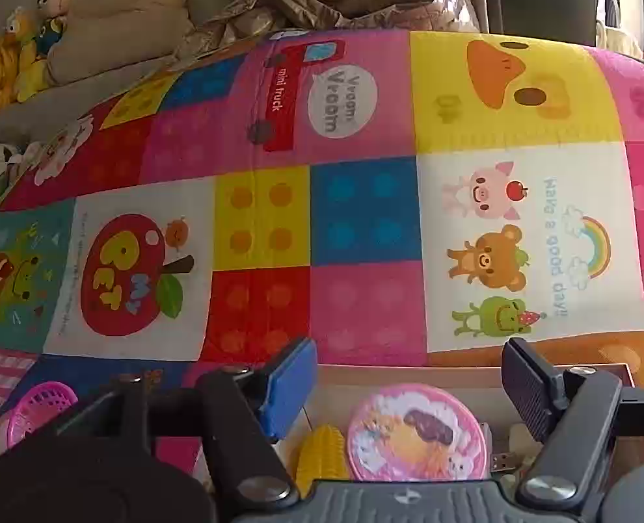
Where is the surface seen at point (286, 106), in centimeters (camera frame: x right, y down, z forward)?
(-4.0, -15.9, 48.5)

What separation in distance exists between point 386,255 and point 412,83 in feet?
0.58

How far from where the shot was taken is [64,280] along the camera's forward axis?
19.97 inches

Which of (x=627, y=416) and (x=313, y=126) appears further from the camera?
(x=313, y=126)

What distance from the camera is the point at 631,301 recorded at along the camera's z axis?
368mm

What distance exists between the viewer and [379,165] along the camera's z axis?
0.45 m

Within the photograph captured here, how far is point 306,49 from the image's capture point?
522 millimetres

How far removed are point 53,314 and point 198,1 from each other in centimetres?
92.2

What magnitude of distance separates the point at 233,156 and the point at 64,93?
3.206ft

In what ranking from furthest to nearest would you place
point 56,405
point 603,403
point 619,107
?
point 619,107
point 56,405
point 603,403

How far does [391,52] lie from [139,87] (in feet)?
1.20

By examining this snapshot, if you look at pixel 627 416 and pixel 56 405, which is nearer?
pixel 627 416

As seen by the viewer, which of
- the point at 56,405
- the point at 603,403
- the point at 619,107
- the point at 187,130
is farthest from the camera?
the point at 187,130

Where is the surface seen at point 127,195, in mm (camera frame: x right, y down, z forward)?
(-221, -70, 513)

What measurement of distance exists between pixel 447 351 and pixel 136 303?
12.17 inches

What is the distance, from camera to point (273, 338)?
42.5 centimetres

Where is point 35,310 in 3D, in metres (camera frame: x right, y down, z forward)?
(-0.341, 0.062, 0.498)

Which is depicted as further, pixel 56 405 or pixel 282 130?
pixel 282 130

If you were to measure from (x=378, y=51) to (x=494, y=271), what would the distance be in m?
0.27

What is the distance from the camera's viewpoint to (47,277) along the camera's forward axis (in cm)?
51.6

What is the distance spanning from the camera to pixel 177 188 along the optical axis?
1.634ft

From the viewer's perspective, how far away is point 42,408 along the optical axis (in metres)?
0.34

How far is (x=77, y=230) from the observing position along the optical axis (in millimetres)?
526
